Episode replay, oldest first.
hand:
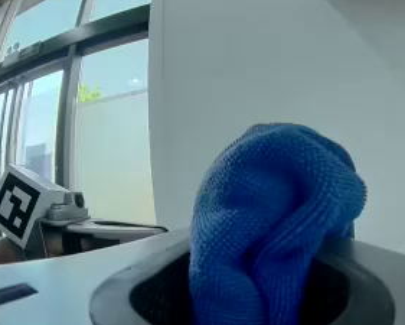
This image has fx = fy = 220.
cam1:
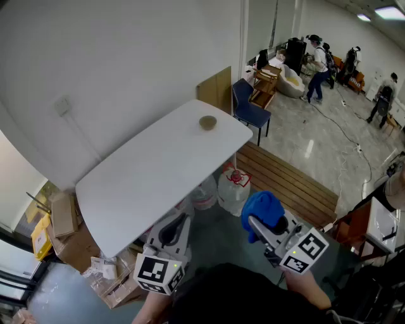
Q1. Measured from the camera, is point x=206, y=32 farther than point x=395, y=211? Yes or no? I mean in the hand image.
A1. yes

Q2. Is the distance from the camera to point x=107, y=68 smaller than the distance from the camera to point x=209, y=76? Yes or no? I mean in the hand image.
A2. no

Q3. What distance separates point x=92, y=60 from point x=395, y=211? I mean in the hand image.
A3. The segment joining point x=92, y=60 and point x=395, y=211 has a length of 2.459 m.

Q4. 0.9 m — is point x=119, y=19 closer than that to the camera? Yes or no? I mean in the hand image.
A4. no

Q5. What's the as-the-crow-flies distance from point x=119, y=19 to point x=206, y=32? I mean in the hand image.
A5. A string stretched from point x=119, y=19 to point x=206, y=32 would measure 0.957 m.

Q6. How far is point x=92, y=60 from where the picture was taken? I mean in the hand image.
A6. The distance between the lens and point x=92, y=60 is 1.738 m.

